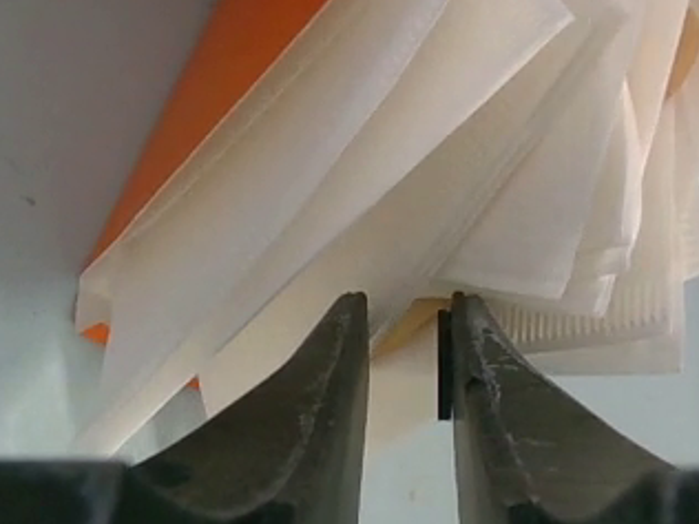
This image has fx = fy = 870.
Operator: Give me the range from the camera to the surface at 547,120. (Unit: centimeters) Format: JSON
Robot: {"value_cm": 12.0}
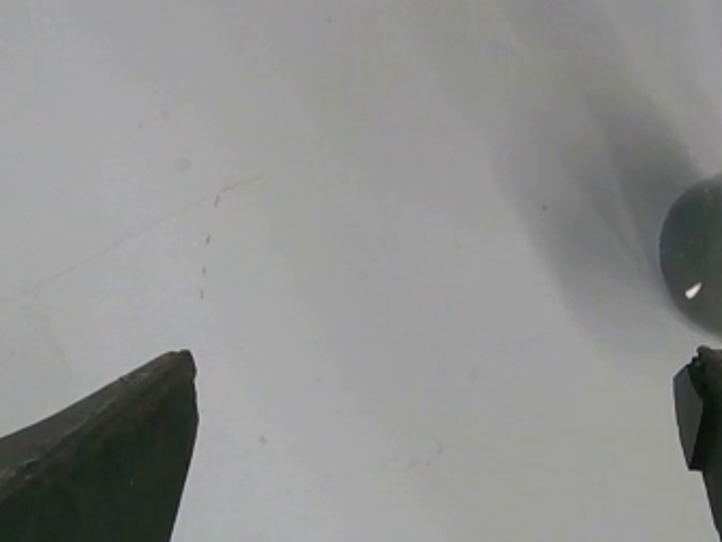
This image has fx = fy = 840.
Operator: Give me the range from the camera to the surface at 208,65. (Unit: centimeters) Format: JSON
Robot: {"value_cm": 42.9}
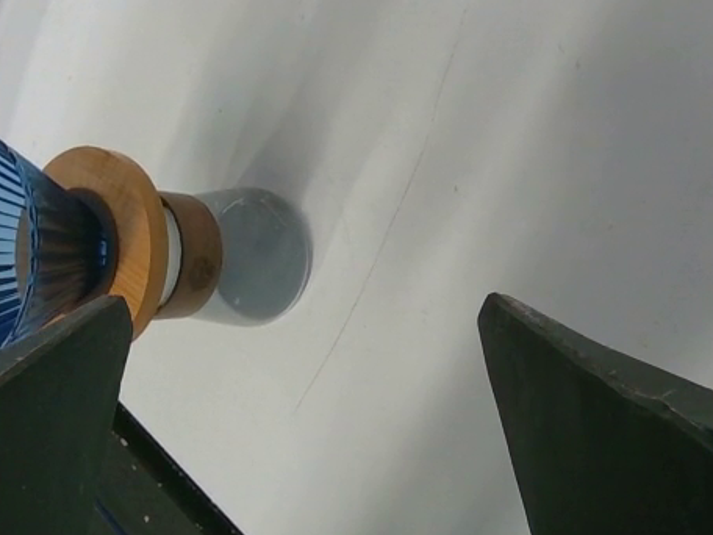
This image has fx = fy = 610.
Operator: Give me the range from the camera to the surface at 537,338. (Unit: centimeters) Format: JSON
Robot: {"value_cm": 11.7}
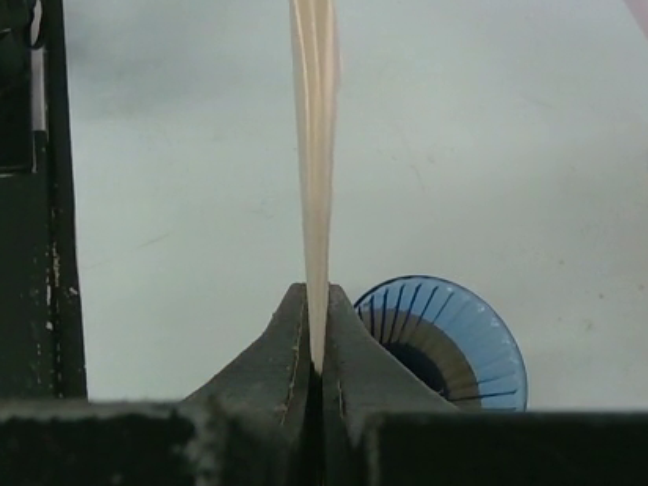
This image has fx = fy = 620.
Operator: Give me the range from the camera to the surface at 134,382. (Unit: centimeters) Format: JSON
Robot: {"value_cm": 44.4}
